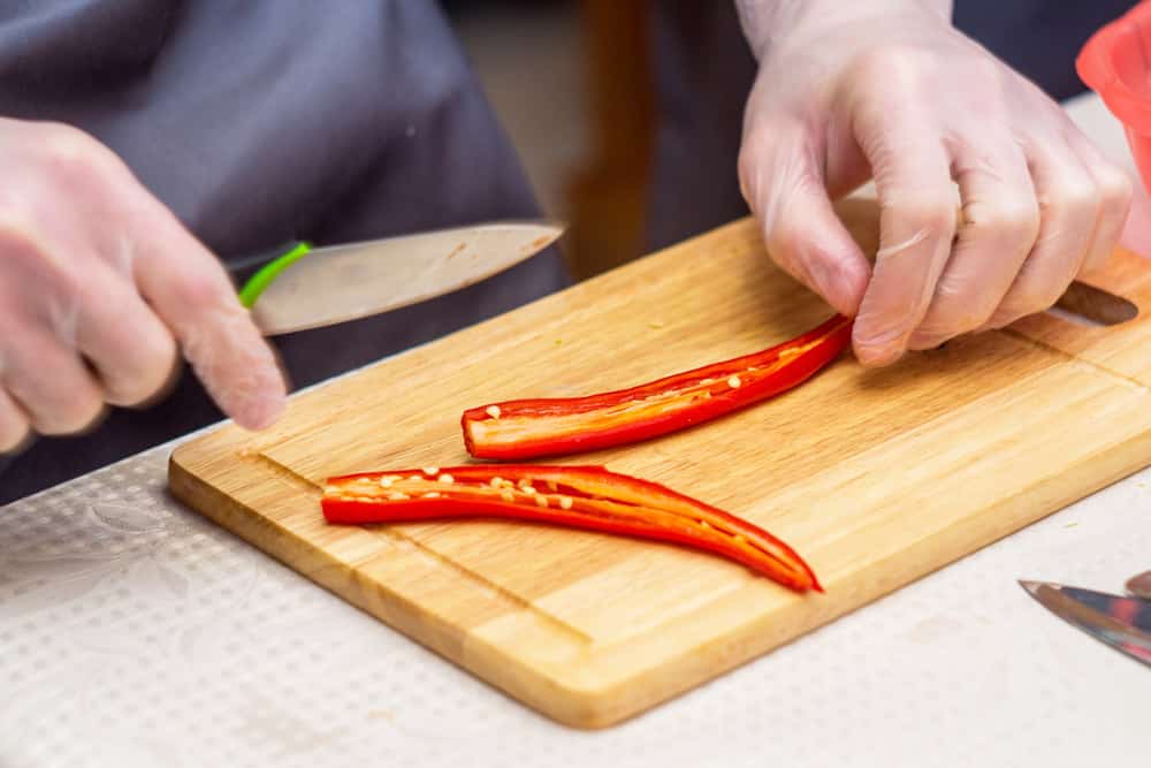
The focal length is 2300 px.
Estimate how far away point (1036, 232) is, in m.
0.641
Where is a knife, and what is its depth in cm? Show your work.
Pixel: (380, 273)
Edges: (242, 301), (562, 232)
Apparent size = √((562 - 242)² + (301 - 232)²) = 327 px
Real size ≈ 9.5 cm
Distance from the camera = focal length × real size / apparent size = 2300 × 9.5 / 327 = 66.8 cm
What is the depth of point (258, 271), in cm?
65.7
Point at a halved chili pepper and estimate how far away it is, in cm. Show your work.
Pixel: (563, 509)
Edges: (332, 478), (808, 568)
Apparent size = √((808 - 332)² + (568 - 478)²) = 484 px
Real size ≈ 12.3 cm
Distance from the camera = focal length × real size / apparent size = 2300 × 12.3 / 484 = 58.5 cm
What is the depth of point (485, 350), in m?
0.674
